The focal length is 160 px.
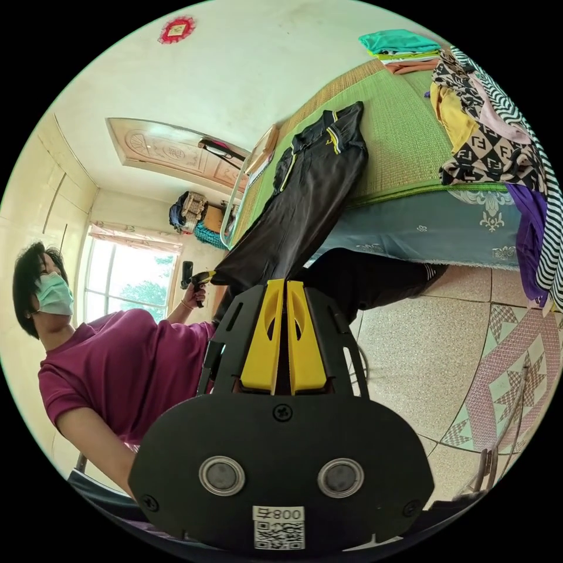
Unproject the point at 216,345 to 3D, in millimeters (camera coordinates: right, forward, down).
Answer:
(-31, 72, 28)

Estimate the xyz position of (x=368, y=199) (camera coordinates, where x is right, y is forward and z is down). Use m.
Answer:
(0.170, 0.262, -0.165)

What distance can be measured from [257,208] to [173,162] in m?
1.630

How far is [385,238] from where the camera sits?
1.078ft

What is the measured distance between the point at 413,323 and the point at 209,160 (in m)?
2.141

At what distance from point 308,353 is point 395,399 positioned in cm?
77.3

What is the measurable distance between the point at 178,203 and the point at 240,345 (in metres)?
2.514

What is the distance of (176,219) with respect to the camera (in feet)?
6.200

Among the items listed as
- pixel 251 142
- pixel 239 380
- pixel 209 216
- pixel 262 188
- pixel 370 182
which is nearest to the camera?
pixel 239 380

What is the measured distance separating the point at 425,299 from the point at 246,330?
28.23 inches

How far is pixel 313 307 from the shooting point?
9.3 cm

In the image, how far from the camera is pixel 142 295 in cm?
242.4

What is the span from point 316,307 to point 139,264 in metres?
3.409

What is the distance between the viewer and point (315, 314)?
8.9 cm

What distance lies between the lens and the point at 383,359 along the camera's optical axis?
59.1 cm

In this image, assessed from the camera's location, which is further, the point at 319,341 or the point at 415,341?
the point at 415,341

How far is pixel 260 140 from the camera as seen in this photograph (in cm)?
95.9

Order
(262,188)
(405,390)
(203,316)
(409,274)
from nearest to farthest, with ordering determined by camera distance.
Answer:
1. (409,274)
2. (405,390)
3. (262,188)
4. (203,316)

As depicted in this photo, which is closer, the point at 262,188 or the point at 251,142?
the point at 262,188

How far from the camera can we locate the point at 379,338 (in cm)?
63.2

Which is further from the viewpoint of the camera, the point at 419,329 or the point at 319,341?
the point at 419,329

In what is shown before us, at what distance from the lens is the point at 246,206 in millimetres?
1004

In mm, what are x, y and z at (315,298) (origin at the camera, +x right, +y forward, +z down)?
(22, 99, 8)
